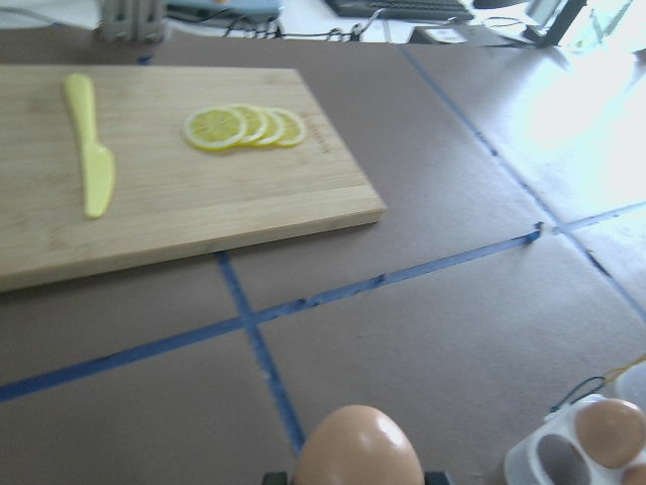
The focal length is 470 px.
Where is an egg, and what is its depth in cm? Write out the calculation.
Pixel: (357, 447)
Edge pixels: (305, 445), (411, 445)
Size in the image = 411 − 305 = 106 px
Real size ≈ 3.7 cm
Distance from the camera = focal length × real size / size in the image = 470 × 3.7 / 106 = 16.4 cm
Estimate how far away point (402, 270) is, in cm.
43.1
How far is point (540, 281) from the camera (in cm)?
47.9
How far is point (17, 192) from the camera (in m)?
0.344
